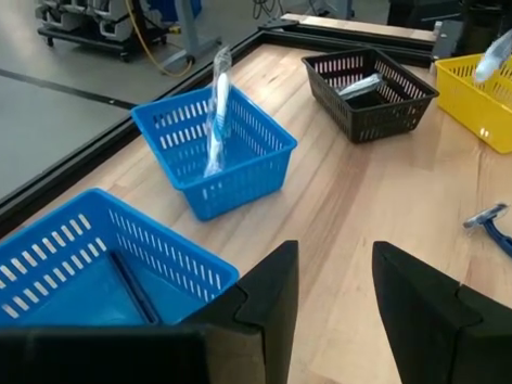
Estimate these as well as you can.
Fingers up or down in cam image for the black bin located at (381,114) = up
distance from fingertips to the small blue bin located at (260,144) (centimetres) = 27.4
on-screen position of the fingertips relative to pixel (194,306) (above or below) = above
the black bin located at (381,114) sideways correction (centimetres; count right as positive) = 7.3
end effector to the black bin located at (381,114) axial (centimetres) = 30.1
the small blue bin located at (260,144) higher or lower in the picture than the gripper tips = higher
